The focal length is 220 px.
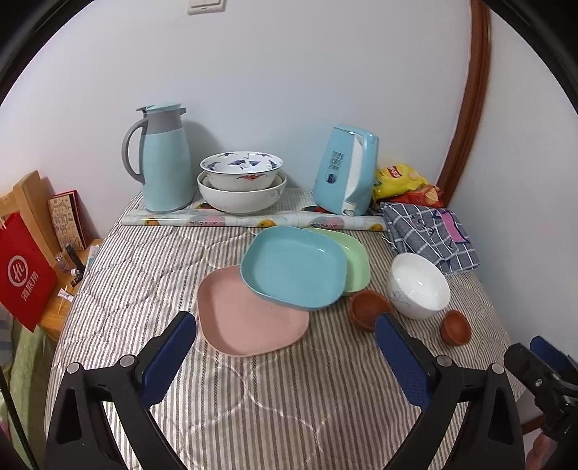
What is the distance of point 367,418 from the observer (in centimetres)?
20.3

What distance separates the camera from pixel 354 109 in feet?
1.551

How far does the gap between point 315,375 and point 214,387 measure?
12.5 centimetres

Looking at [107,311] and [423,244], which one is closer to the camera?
[107,311]

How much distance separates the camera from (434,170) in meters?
0.608

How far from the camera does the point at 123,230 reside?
1.287ft

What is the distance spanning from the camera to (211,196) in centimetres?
40.1

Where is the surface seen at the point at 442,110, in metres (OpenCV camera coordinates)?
(0.495, -0.444, 0.458)

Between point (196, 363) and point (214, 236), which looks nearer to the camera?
point (196, 363)

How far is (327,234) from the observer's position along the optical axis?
16.44 inches

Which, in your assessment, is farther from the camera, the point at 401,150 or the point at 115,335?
the point at 401,150

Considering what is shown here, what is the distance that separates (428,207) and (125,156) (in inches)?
27.42

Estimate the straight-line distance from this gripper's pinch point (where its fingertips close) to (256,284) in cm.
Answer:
17.0

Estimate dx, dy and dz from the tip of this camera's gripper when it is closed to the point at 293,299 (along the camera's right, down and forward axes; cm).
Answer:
(1.1, 2.7, 15.3)

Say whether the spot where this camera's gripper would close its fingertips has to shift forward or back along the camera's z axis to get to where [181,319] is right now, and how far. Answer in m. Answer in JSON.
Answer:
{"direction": "back", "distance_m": 0.036}

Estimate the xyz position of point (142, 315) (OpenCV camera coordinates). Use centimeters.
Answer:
(-21.1, 9.4, 27.0)

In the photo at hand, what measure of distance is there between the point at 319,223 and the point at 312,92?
32.9 cm

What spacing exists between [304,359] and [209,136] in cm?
52.3

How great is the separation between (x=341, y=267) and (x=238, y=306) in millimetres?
155

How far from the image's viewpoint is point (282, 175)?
1.600 feet

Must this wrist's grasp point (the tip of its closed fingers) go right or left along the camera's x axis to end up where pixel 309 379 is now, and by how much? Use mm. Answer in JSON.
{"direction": "right", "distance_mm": 30}

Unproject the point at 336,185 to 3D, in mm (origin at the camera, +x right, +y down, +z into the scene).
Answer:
(111, -144, 462)

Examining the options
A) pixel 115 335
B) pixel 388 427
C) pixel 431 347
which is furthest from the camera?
pixel 431 347

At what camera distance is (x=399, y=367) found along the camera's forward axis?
80 mm

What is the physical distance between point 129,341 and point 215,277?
6.49 inches

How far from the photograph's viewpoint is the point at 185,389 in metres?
0.209

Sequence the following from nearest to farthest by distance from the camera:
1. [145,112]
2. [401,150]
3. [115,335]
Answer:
[115,335] → [145,112] → [401,150]
